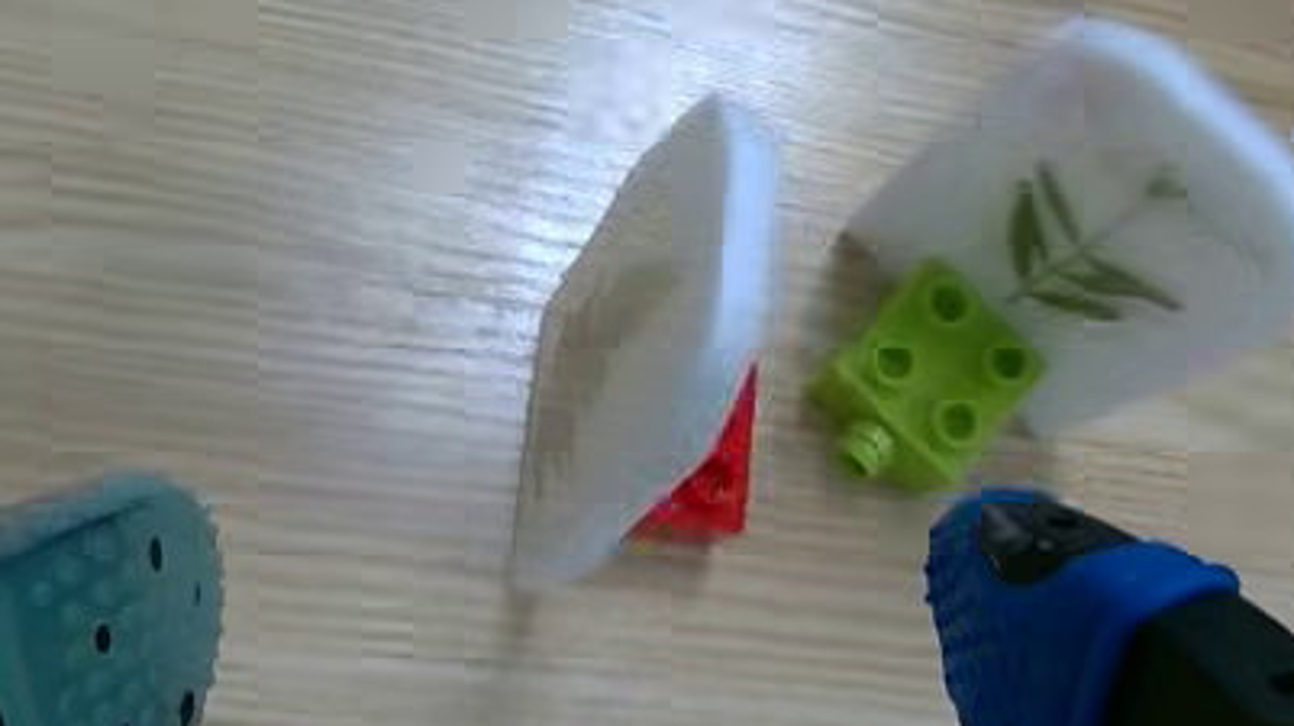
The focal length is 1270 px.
### Switching this landscape shot to portrait by rotating it 90 degrees to the left, is the green block located at (924, 388) below or above the red block located at (711, 504)?
Above

### In a y-up frame laid over the photo, is the y component of the offset vector from the green block located at (924, 388) toward the red block located at (711, 504) negative or positive?
Negative

### Suppose the red block located at (711, 504) is moved to where the green block located at (924, 388) now sits. Which way does it go in the image, left or right?
Right

